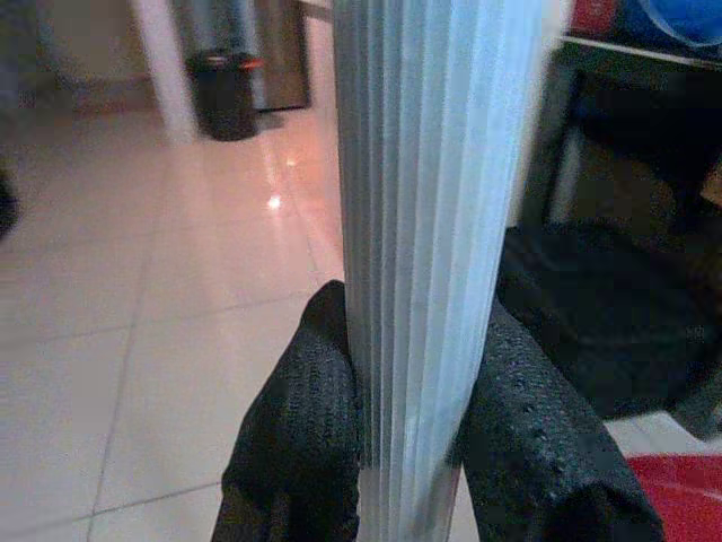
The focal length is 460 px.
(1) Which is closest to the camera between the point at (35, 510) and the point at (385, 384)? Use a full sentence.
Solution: Of the point at (35, 510) and the point at (385, 384), the shallower in depth is the point at (385, 384).
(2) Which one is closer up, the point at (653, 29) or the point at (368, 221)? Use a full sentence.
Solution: Comparing the point at (653, 29) with the point at (368, 221), the nearer to the camera is the point at (368, 221).
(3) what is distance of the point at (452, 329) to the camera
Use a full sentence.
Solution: From the look of it, the point at (452, 329) is 0.064 metres from the camera.
